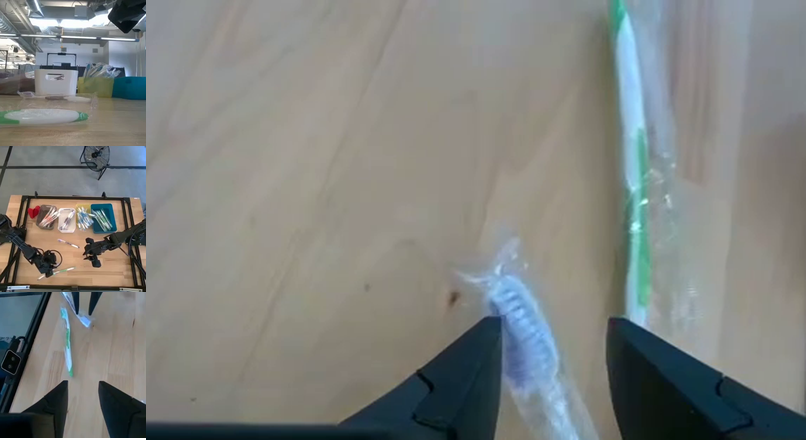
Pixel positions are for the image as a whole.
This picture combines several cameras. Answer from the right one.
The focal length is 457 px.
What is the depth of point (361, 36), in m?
0.141
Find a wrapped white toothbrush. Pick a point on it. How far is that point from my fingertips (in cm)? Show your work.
Where the fingertips would meet: at (552, 336), depth ≈ 11.0 cm
Wrapped white toothbrush: at (529, 368), depth ≈ 13.3 cm
Ahead = object depth - fingertip depth = 13.3 - 11.0 = 2.3 cm
Right of the fingertips ≈ -0.5 cm
Down from the fingertips ≈ 1.3 cm
Distance = sqrt(ahead^2 + right^2 + down^2) = sqrt(2.3^2 + (-0.5)^2 + 1.3^2) = 2.7 cm
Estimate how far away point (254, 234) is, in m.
0.119
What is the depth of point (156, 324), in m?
0.108
